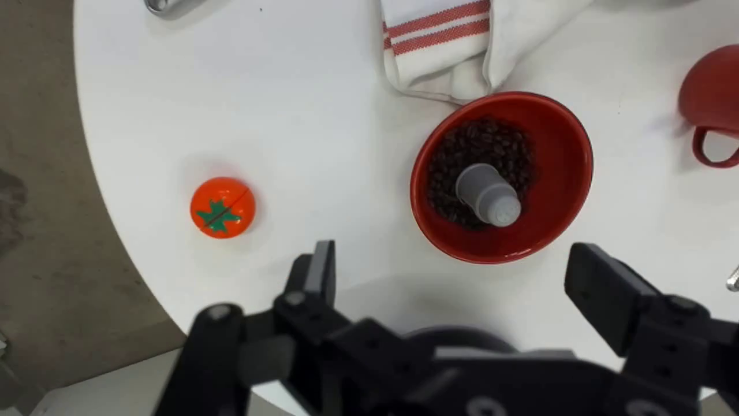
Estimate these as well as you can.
[request] Find the red bowl. Give the pixel, then the depth in centimetres.
[reply] [558, 174], 41.2 centimetres
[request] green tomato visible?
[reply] No.
[request] I need the actual distance from point [663, 122] to point [49, 112], not the on-screen one.
[reply] 134.3 centimetres.
[request] Guess how far point [286, 134] is from the lens.
[reply] 40.4 centimetres.
[request] Give me the range from the camera to the tomato.
[reply] 38.7 centimetres.
